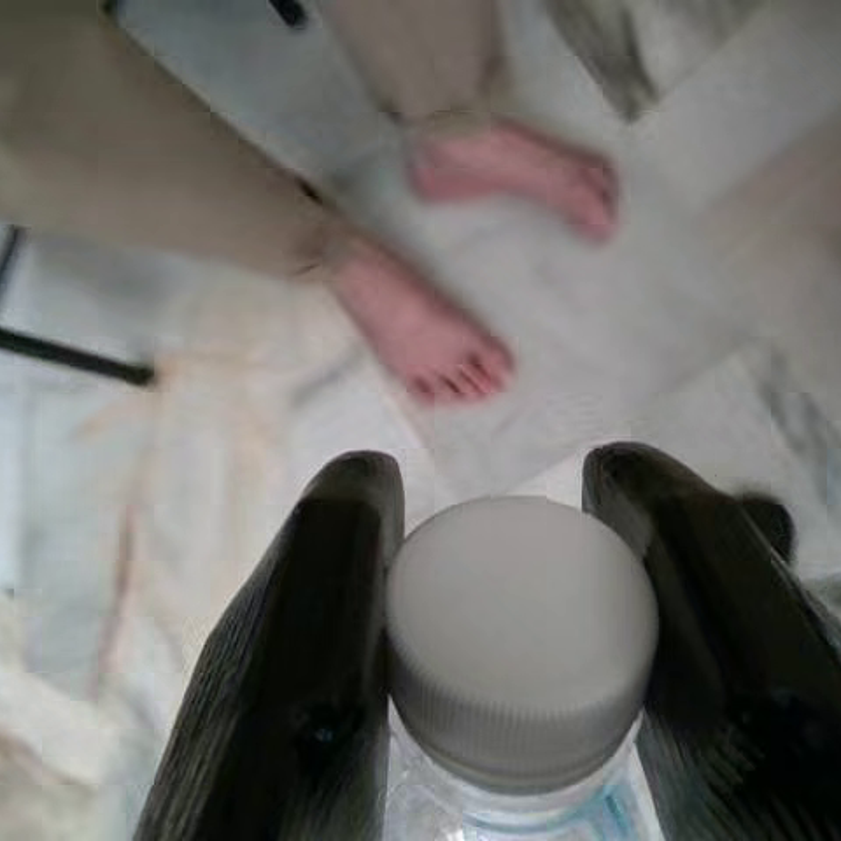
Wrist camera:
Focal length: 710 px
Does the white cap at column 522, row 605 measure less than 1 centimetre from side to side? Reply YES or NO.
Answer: NO
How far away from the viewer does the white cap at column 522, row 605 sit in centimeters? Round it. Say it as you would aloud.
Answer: Seven centimetres
